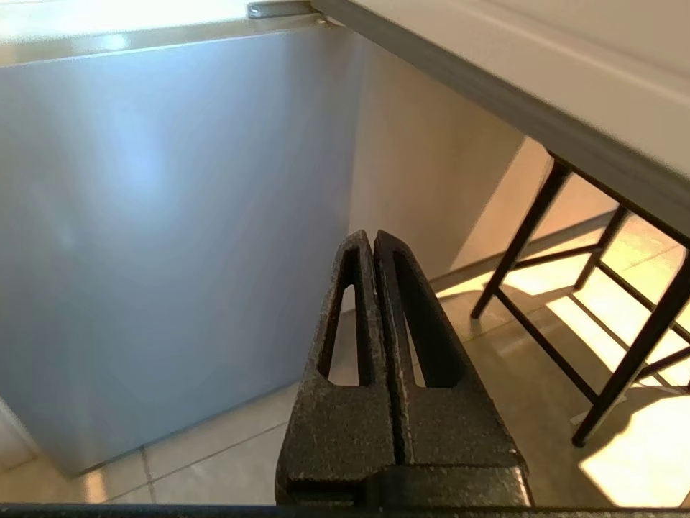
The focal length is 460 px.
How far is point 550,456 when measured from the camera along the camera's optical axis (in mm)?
1032

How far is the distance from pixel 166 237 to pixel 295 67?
0.998 ft

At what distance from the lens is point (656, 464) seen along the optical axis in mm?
1042

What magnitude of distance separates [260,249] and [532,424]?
0.77 m

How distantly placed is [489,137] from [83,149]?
818 mm

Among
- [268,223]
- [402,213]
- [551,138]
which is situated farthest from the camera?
[402,213]

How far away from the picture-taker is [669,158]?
0.27 m

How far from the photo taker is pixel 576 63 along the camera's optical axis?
0.30m

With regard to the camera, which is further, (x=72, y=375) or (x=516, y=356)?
(x=516, y=356)

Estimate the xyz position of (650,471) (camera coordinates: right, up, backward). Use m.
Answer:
(0.671, -0.466, -1.029)

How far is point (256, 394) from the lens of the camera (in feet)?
3.45

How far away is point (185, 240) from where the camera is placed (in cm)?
70.0

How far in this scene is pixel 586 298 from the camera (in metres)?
1.41

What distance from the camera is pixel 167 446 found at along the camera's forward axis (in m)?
1.01

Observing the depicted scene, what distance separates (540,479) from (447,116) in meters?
0.79

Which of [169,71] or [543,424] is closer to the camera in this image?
[169,71]

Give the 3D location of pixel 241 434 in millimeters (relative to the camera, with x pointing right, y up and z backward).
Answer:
(-230, -390, -1025)

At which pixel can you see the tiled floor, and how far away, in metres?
(216, 460), 0.986 metres
